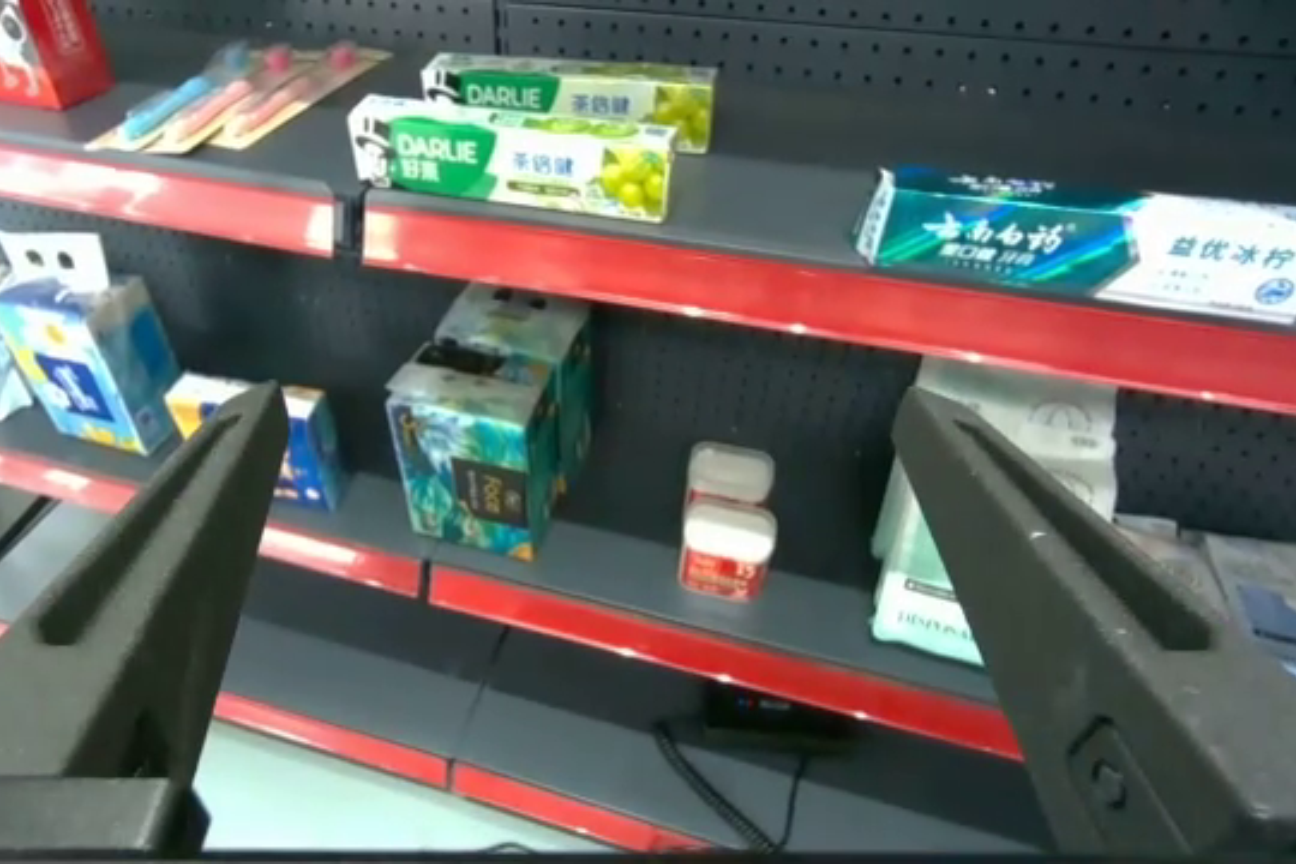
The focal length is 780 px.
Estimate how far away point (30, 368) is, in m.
0.82
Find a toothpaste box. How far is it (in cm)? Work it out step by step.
Pixel: (658, 94)
Endpoints: (424, 88), (711, 111)
Span in the image = sqrt((711 - 424)**2 + (111 - 88)**2) = 288 px
True span ~ 21.2 cm
Depth = focal length * true span / span in the image = 780 * 21.2 / 288 = 57.4 cm
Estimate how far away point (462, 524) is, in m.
0.77
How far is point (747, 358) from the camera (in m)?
0.80
